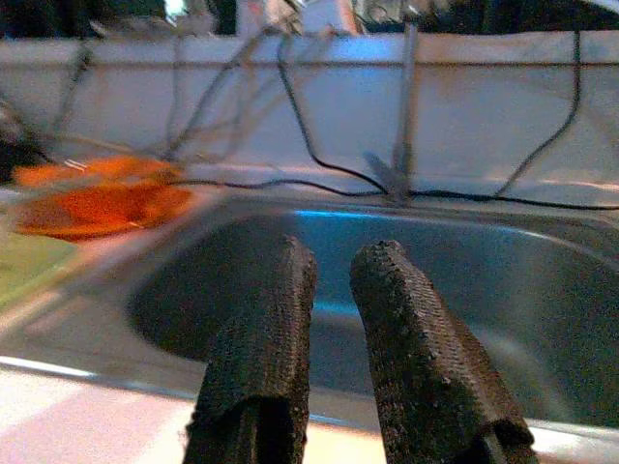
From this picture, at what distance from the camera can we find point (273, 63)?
582 mm

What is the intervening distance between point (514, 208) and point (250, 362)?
0.57 metres

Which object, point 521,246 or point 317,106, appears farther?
point 317,106

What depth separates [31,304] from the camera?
0.30 metres

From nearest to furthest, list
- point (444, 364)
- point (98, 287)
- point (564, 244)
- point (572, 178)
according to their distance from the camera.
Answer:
point (444, 364) < point (98, 287) < point (564, 244) < point (572, 178)

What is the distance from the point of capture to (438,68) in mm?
535

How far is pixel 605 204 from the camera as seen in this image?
536mm

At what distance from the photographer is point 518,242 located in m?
0.48

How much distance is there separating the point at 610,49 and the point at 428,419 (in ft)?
1.96

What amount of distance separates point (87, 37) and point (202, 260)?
0.45m

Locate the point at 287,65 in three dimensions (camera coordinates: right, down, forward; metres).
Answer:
(-0.031, -0.241, 0.575)

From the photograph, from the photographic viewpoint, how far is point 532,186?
555 millimetres

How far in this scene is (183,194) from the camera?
527mm

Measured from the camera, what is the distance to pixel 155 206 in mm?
497

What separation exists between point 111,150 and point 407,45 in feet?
1.71

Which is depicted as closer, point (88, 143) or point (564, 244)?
point (564, 244)

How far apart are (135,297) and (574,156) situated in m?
0.57

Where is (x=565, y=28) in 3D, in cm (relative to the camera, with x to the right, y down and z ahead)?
(33.0, -25.6, 49.7)

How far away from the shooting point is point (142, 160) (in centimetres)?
57.4

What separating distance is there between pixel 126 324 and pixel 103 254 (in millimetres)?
143

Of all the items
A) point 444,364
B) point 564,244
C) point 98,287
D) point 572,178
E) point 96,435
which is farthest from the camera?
point 572,178

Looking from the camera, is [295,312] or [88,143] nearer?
[295,312]

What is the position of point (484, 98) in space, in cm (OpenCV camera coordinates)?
(24.1, -17.8, 53.2)
